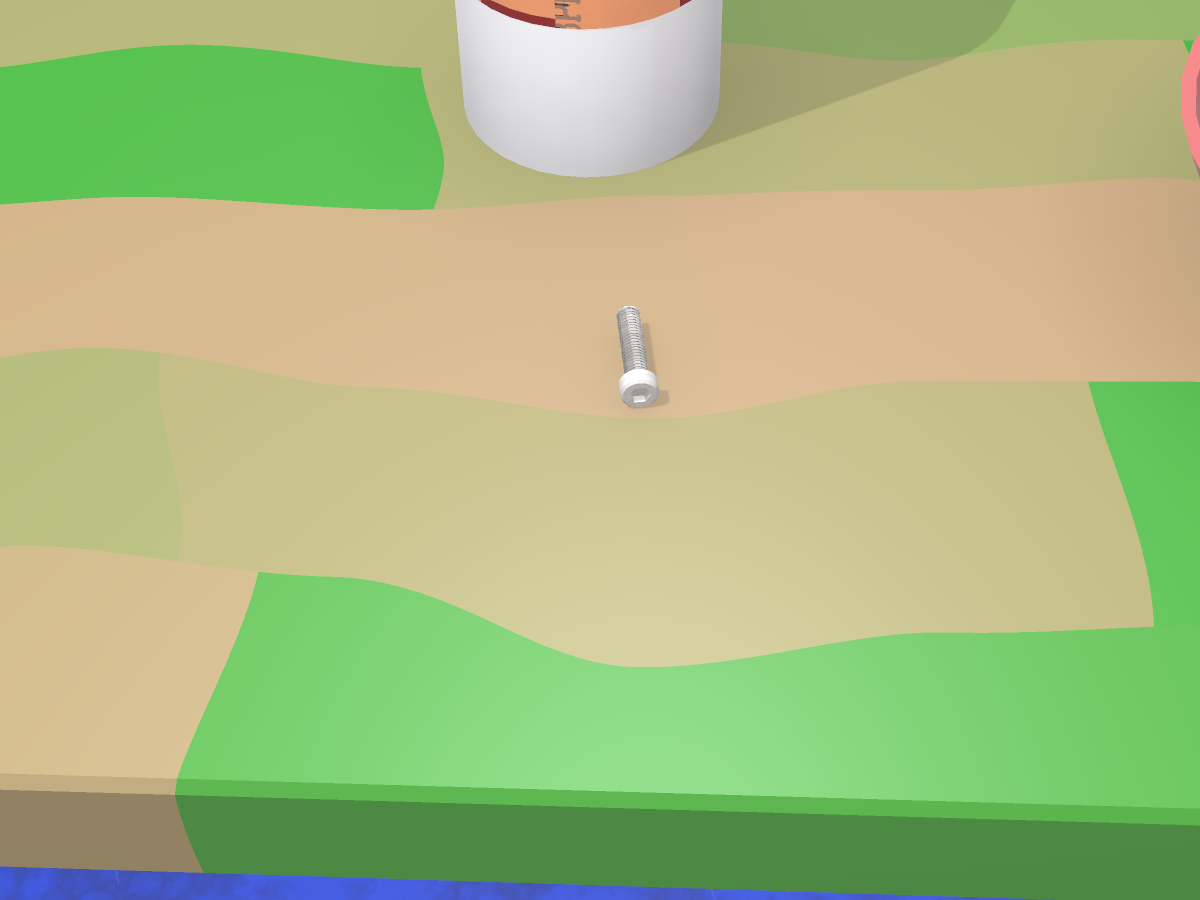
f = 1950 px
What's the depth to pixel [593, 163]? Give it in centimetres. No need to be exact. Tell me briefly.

Approximately 44 cm.

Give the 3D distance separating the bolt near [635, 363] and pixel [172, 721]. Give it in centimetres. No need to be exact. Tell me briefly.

About 12 cm, straight-line.

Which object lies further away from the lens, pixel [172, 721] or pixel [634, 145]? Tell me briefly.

The farther one is pixel [634, 145].

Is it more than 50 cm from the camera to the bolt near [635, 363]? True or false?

false

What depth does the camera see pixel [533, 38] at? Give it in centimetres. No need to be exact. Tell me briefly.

It's roughly 41 cm from the lens.

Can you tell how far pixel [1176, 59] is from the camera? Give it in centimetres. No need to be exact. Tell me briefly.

I'd estimate 46 cm.

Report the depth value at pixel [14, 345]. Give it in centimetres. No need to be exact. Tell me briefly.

Around 41 cm.

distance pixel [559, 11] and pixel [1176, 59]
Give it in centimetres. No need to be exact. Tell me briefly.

Roughly 16 cm in a straight line.

